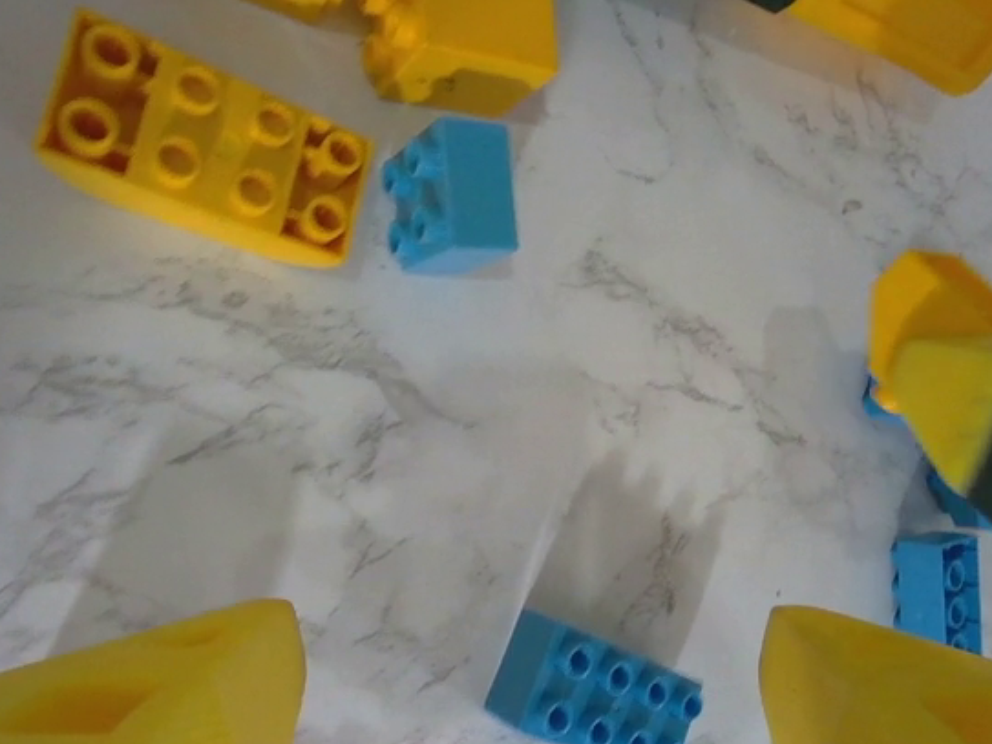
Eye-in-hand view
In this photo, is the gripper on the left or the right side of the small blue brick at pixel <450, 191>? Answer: right
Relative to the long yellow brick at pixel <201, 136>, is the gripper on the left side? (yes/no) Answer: no
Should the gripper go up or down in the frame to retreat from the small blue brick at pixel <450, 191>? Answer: down
